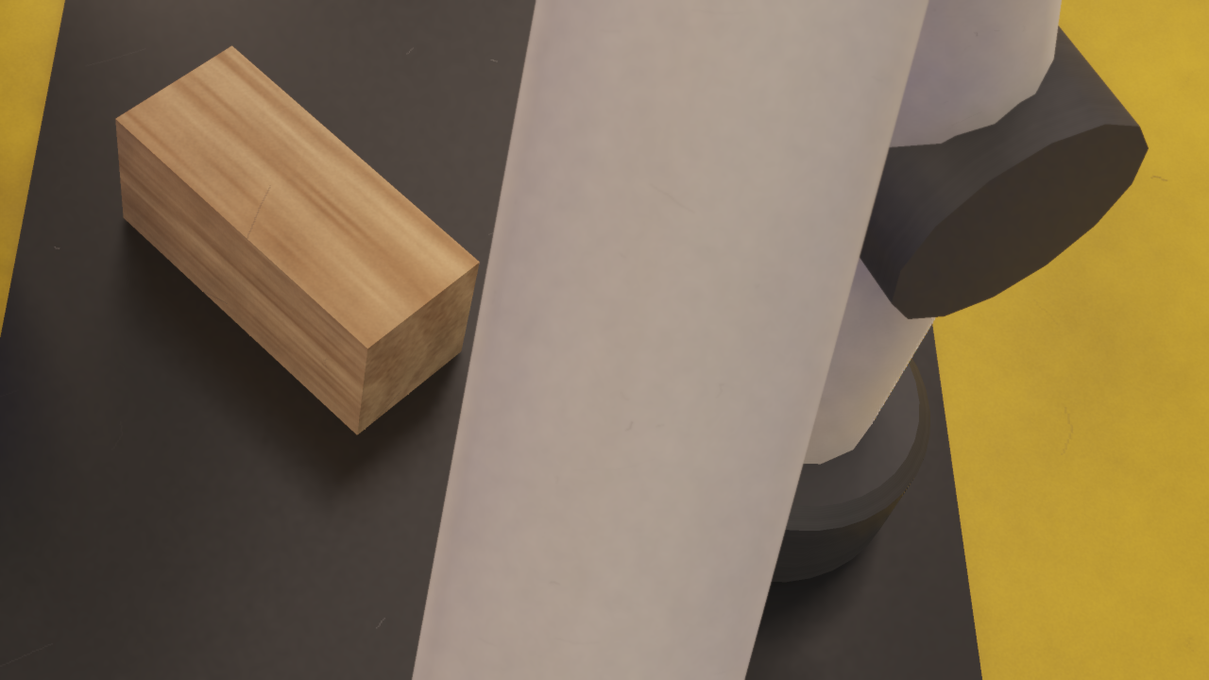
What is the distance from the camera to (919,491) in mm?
448

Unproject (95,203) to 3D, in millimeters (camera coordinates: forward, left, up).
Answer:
(451, 128, 34)

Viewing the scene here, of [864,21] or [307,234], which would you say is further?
[307,234]

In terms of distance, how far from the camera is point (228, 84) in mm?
429

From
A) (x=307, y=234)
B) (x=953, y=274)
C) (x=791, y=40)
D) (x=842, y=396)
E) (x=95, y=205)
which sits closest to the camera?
(x=791, y=40)

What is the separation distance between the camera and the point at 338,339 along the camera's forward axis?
404mm

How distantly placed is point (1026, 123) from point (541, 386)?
136 millimetres

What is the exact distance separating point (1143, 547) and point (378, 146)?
0.729ft

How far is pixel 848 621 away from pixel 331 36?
0.695 ft

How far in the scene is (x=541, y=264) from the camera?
0.19m

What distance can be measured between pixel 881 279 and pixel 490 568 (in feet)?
0.45

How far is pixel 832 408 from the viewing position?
0.38 metres

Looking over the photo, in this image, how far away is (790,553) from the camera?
16.14 inches

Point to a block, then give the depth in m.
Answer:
(295, 237), 0.409 m

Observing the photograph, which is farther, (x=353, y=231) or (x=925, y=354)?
(x=925, y=354)

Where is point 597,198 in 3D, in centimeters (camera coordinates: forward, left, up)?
(18.4, 0.1, 1.4)

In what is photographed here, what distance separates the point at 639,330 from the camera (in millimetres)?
187

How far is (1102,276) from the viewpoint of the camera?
0.50 metres
